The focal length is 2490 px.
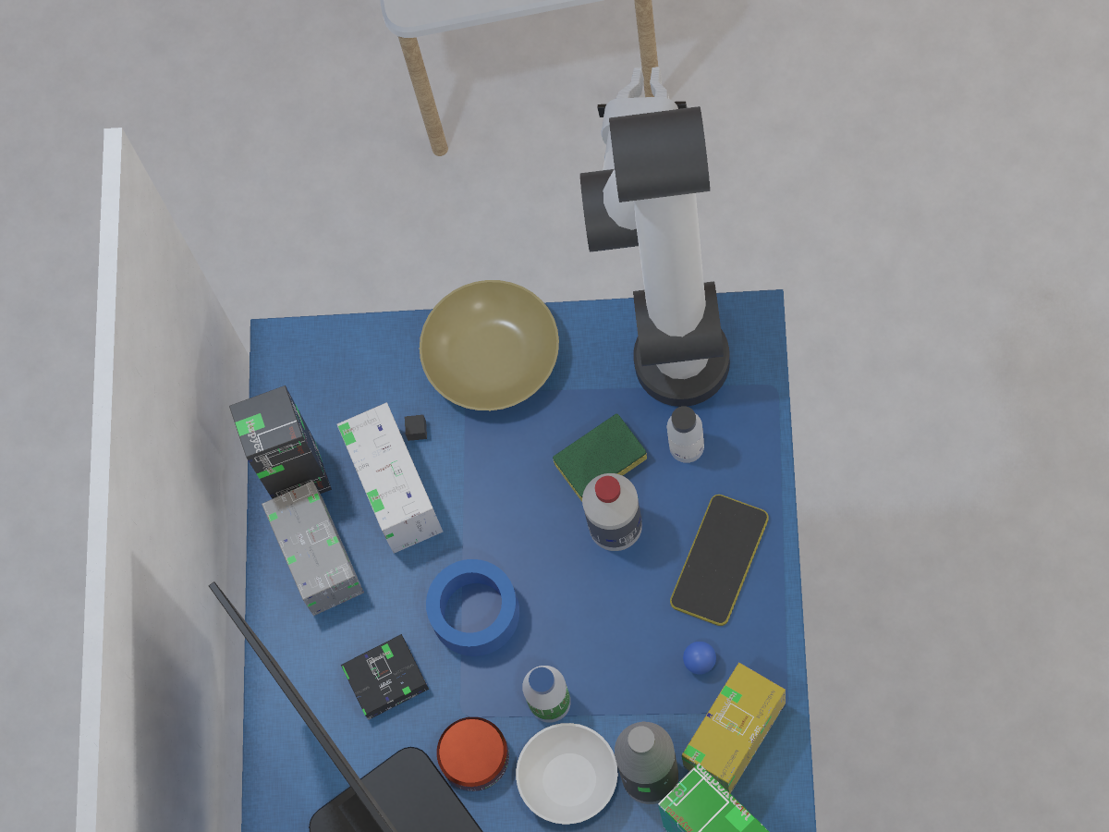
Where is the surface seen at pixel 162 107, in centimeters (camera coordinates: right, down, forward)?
(-69.6, -54.7, 442.5)

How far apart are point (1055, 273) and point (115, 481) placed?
204.4cm

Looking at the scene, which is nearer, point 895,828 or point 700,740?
point 700,740

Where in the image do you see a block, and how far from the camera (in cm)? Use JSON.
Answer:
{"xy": [415, 427], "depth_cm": 314.0}

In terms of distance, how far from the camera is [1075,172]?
166.62 inches

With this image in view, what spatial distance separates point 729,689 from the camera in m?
2.94

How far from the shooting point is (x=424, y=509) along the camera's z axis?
9.922 feet

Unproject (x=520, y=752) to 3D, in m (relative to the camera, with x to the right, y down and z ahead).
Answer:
(-0.040, 0.401, 2.969)

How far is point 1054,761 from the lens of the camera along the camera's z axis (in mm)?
3898

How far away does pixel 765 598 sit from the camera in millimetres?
3050

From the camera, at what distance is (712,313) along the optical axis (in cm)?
299.1

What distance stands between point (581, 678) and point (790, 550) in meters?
0.30

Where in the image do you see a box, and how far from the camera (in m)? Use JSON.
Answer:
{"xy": [278, 443], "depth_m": 2.956}

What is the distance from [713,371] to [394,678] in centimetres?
55.1

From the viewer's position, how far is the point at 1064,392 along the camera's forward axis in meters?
4.10

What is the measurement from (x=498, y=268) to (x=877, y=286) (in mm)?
643

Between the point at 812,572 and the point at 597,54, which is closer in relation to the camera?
the point at 812,572

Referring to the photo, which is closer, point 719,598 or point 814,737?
point 719,598

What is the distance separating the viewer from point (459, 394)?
3.15 meters
